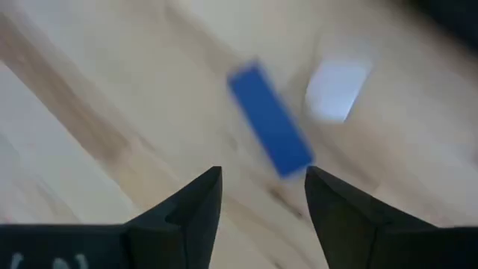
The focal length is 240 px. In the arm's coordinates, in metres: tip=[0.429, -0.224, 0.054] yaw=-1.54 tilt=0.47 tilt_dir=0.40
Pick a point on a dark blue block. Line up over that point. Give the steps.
Dark blue block: at (269, 140)
Where the gripper would land: (272, 170)
Gap right in the image ≈ -0.001 m
Gap up in the image ≈ 0.020 m
Image right, in the arm's axes = (cos(yaw), sin(yaw)) = (cos(-1.54), sin(-1.54)) = (0.031, -1.000)
Image up, in the arm's axes = (-sin(yaw), cos(yaw)) = (1.000, 0.031)
Move = gap right * image right + gap up * image up = -0.001 * (0.031, -1.000) + 0.020 * (1.000, 0.031) = (0.020, 0.002) m
Target = tip + move = (0.429, -0.224) + (0.020, 0.002) = (0.449, -0.222) m
Length of the move = sqrt(0.020^2 + 0.002^2) = 0.02010 m
Lined up before moving (within 0.02 m)? 0.02010 >= 0.02, so no
